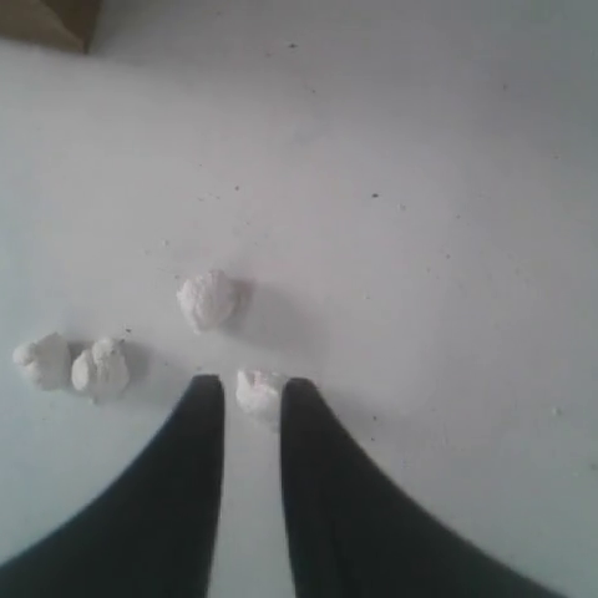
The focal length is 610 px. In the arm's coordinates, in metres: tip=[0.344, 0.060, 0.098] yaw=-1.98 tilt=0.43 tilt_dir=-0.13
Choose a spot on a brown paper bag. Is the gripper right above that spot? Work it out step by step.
Brown paper bag: pixel (61, 24)
Spot straight below the gripper: (276, 379)
Offset right in the image ≈ -0.072 m
Offset up in the image ≈ 0.117 m
Image right, in the arm's axes = (cos(yaw), sin(yaw)) = (cos(-1.98), sin(-1.98)) = (-0.398, -0.917)
Image up, in the arm's axes = (-sin(yaw), cos(yaw)) = (0.917, -0.398)
Move = offset right × image right + offset up × image up = -0.072 × (-0.398, -0.917) + 0.117 × (0.917, -0.398) = (0.136, 0.019) m
Goal = tip + move = (0.344, 0.060) + (0.136, 0.019) = (0.480, 0.079) m
Length of the move = √(0.136² + 0.019²) = 0.137 m
Lined up (within 0.02 m)? 0.137 ≥ 0.02, so no
